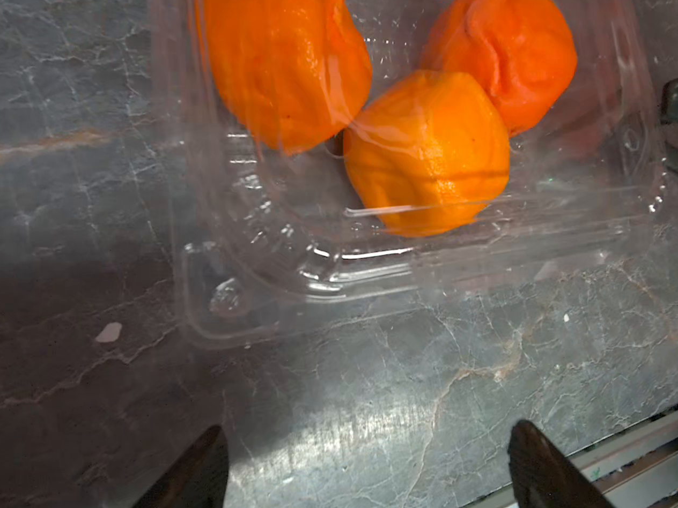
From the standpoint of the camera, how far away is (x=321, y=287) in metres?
0.18

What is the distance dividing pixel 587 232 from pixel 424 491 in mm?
196

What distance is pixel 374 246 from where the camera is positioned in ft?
0.63

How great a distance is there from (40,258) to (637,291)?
1.174 feet

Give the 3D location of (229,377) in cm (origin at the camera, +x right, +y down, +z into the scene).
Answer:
(-4.7, 5.0, 16.4)

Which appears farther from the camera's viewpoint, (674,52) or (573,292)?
(674,52)

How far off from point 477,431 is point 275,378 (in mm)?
117

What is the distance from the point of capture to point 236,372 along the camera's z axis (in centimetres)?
16.5

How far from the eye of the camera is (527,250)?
225 millimetres

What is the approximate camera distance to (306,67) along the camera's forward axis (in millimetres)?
121

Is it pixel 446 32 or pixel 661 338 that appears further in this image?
pixel 661 338

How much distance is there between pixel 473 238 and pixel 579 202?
10.3cm

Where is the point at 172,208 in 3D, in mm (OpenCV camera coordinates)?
(-72, -19, 165)

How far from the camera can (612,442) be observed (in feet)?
0.76

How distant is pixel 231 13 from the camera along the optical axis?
0.395 ft

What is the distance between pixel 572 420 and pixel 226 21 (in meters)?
0.27

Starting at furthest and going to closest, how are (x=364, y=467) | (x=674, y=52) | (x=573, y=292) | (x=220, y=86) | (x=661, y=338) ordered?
1. (x=674, y=52)
2. (x=661, y=338)
3. (x=573, y=292)
4. (x=364, y=467)
5. (x=220, y=86)

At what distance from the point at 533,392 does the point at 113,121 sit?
0.26m

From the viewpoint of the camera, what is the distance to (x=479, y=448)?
0.651 feet

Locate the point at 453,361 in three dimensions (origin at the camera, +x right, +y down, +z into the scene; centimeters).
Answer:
(6.5, 5.6, 20.0)

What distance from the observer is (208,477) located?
8.9 centimetres

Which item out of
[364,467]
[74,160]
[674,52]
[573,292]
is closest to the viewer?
[74,160]

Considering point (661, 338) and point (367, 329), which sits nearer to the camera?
point (367, 329)
